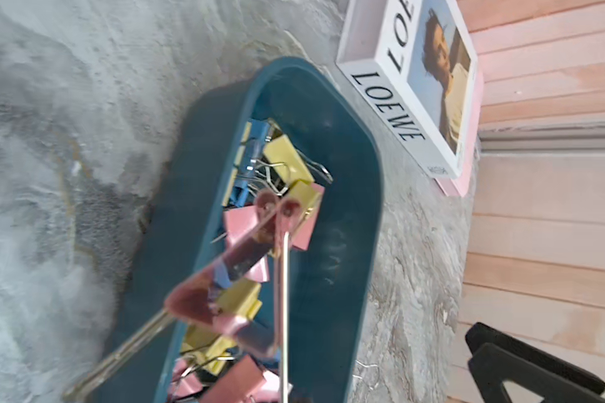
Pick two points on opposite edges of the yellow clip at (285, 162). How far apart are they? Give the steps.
Actual span ≈ 3.4 cm
Edge pixels: (271, 140), (298, 181)
Apparent span = √((298 - 271)² + (181 - 140)²) = 49 px
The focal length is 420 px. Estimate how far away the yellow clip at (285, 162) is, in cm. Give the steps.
Distance = focal length × actual span / apparent span = 420 × 3.4 / 49 = 29.1 cm
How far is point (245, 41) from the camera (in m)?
0.291
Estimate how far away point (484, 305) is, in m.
0.743
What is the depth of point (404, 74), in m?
0.400
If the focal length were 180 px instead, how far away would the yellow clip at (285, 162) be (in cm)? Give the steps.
Distance = focal length × actual span / apparent span = 180 × 3.4 / 49 = 12.5 cm
